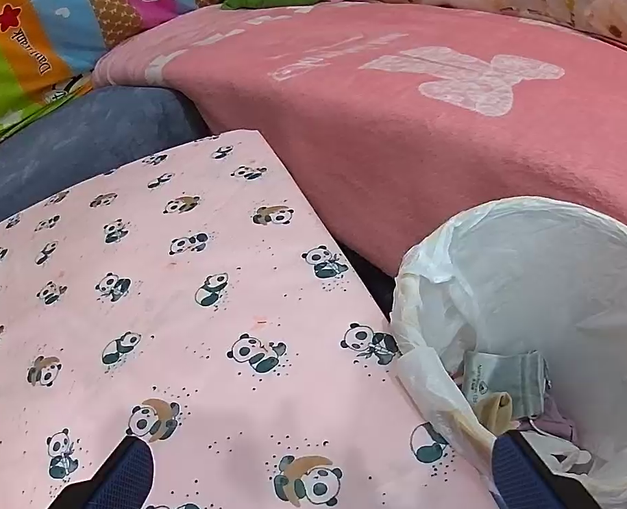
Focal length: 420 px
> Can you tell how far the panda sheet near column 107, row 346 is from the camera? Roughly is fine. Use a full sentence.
The panda sheet near column 107, row 346 is at a depth of 11 inches.
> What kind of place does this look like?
A home interior, likely a bedroom
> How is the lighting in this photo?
Fairly even indoor light
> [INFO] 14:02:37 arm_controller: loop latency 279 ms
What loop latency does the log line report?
279 ms
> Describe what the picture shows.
A pink panda-print surface sits beside a bin lined with a white plastic bag, with a pink blanket with a pale bow design behind them and two dark gripper tips at the bottom edge.
